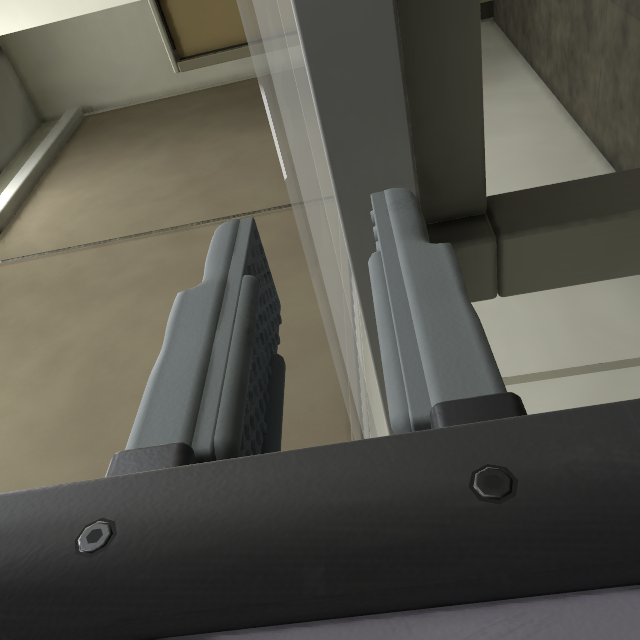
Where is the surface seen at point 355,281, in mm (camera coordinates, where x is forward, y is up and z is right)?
(199, 13, 12)

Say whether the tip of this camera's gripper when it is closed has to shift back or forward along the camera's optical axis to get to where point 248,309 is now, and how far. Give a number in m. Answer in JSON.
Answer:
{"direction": "back", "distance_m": 0.038}

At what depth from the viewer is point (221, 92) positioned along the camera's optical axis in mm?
3168

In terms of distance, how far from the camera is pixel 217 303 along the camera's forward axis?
0.116 m

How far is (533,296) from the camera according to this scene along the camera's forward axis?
1521 mm

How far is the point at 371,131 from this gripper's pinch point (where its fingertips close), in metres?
0.039

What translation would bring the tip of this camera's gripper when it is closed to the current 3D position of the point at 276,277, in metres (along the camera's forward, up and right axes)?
(1.660, 0.113, -0.134)

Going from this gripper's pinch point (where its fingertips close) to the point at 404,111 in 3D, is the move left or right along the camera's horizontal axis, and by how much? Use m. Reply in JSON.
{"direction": "right", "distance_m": 0.022}

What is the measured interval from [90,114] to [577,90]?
8.572 feet

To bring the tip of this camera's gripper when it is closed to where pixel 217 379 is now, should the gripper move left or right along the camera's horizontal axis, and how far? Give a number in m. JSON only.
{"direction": "left", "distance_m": 0.018}

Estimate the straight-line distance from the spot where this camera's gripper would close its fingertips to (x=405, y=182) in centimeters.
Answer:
4.0

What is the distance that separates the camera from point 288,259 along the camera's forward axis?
6.137 ft

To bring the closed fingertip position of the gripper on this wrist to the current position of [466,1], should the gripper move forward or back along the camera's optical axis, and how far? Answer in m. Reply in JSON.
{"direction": "forward", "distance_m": 0.081}

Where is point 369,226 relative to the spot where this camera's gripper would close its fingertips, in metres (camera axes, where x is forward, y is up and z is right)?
(0.032, 0.012, 0.015)

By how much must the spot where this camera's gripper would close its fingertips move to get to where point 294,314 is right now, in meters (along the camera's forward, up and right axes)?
(1.510, -0.002, -0.072)

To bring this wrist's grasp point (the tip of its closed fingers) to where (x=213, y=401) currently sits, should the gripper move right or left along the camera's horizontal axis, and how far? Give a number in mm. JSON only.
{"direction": "left", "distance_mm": 18}

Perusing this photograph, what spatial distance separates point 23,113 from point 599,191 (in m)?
3.660

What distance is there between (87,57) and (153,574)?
3709 mm

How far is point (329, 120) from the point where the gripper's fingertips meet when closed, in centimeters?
3.8

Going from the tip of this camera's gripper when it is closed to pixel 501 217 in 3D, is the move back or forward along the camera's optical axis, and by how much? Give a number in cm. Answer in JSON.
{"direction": "forward", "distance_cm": 14.1}
